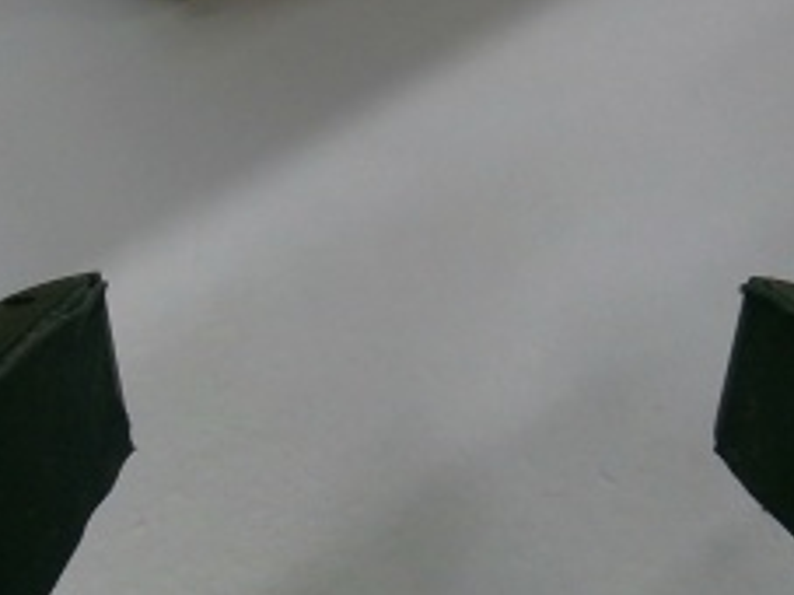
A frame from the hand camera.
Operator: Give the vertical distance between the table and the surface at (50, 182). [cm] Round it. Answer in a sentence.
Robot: Its height is 0 cm.
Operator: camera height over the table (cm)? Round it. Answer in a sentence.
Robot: The camera is at 14 cm.
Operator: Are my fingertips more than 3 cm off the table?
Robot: Yes.
